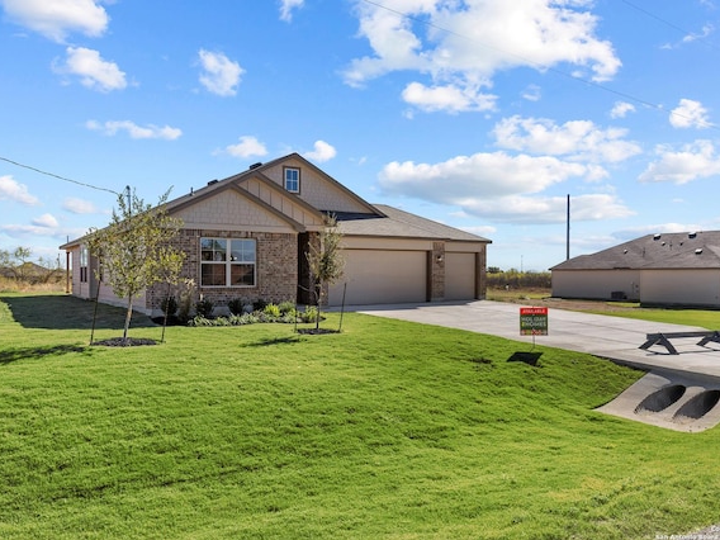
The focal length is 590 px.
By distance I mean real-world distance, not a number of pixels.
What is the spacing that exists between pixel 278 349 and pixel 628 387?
7.61 m

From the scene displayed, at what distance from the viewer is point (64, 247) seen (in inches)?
1420

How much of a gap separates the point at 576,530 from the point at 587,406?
6773 mm

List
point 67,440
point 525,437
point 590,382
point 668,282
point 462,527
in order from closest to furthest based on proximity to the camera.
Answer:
point 462,527
point 67,440
point 525,437
point 590,382
point 668,282

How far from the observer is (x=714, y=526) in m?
5.42

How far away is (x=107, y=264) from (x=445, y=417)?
26.5ft

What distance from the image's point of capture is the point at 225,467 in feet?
24.0

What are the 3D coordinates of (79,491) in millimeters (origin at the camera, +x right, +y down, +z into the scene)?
(-3175, 2502, 6615)

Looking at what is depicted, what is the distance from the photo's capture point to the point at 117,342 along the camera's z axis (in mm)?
12635

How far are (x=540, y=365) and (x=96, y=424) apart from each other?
9.34 metres

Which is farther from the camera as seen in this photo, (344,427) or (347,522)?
(344,427)

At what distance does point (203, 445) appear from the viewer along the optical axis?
774cm

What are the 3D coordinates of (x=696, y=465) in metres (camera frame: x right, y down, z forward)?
(4.23, 2.46, 7.37)

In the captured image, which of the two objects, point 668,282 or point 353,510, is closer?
point 353,510

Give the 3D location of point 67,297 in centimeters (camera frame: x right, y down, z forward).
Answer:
(-1583, 148, 3170)

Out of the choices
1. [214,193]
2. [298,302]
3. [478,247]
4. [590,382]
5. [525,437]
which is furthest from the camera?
[478,247]

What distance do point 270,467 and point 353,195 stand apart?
23.1 metres

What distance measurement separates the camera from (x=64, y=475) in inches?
270

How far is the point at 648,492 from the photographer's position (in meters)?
6.16

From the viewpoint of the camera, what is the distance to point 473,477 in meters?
7.23

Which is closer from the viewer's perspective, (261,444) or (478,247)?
(261,444)

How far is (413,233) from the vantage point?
89.0ft

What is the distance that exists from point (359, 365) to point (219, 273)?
9.33 meters
